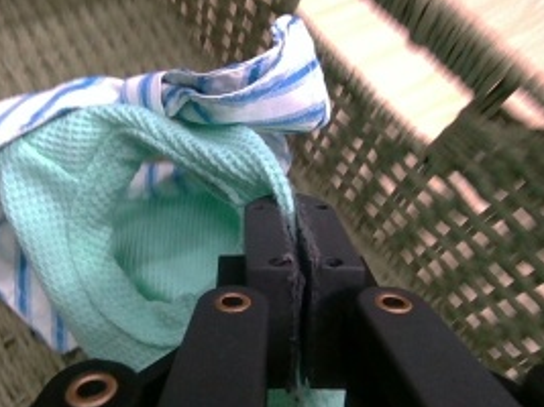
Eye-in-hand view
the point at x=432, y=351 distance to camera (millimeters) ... 62
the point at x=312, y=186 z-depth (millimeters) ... 235
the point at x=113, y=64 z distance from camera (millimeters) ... 242
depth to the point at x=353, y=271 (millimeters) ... 81
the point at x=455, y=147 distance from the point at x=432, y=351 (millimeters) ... 113
